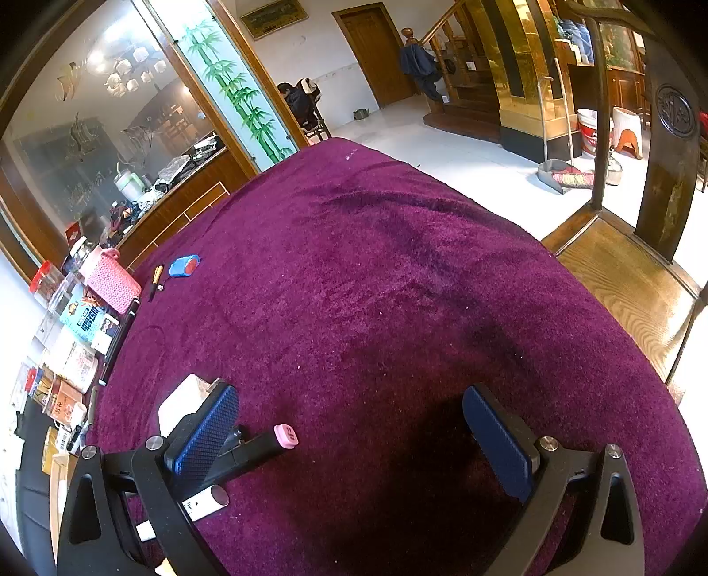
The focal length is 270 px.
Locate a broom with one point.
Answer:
[568,177]

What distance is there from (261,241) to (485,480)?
31.4 cm

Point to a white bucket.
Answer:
(593,132)

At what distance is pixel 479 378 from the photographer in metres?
0.114

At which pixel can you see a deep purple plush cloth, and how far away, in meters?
(398, 275), 0.180 meters

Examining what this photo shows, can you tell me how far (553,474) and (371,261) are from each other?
17.7cm

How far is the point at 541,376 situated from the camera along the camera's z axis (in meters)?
0.096

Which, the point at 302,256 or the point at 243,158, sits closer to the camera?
the point at 302,256

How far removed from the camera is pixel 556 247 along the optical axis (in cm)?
43.7

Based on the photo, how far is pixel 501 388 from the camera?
0.106m

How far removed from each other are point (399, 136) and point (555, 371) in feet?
9.995

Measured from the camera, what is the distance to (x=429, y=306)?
6.04 inches

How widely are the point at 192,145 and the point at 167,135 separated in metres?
0.144

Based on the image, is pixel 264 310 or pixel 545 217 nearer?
pixel 264 310

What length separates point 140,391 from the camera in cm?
23.5

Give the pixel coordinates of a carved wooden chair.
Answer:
(628, 265)

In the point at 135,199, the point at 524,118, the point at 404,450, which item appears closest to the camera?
the point at 404,450

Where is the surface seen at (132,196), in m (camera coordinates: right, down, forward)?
(-1.077, -0.539, 0.941)

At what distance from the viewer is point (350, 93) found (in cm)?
337.1

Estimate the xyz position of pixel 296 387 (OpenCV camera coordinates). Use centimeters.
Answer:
(-3.2, 5.0, 15.8)

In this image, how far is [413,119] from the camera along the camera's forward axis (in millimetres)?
2759

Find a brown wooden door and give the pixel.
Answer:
(376, 53)

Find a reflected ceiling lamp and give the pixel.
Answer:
[128,75]
